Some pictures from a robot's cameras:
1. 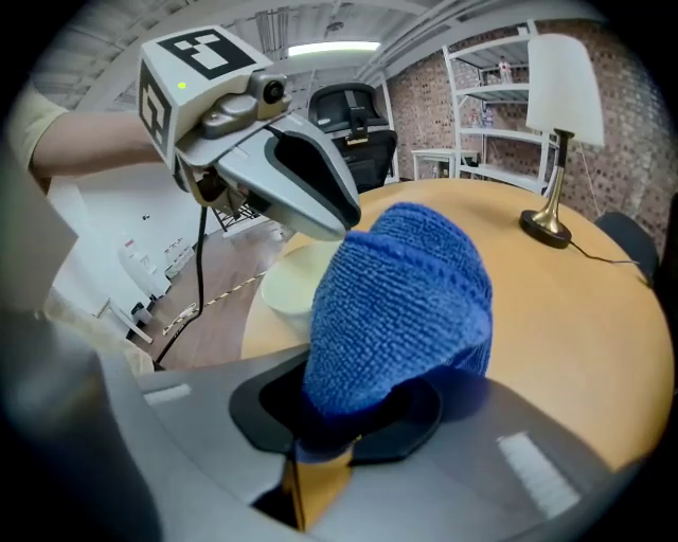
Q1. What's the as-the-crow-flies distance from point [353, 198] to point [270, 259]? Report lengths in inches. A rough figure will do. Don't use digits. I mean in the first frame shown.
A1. eighty-two inches

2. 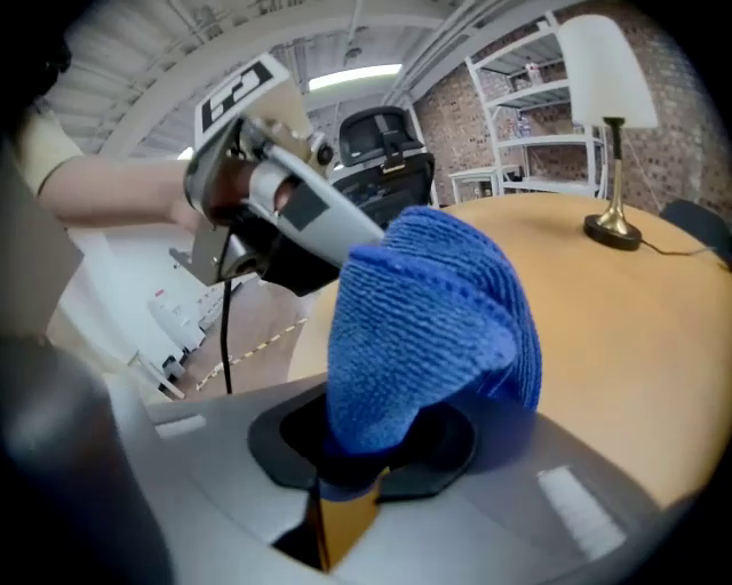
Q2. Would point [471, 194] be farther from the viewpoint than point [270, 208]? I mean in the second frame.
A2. yes

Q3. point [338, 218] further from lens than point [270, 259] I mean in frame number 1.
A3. no

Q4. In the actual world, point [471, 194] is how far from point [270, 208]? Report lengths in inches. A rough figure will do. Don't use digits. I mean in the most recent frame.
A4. one hundred twenty-seven inches

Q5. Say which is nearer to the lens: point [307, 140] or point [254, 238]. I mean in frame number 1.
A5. point [307, 140]

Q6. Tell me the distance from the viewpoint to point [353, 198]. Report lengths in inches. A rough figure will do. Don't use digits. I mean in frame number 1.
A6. five inches

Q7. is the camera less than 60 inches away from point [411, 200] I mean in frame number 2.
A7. yes

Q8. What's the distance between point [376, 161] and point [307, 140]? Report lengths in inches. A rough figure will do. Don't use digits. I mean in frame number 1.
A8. thirty inches

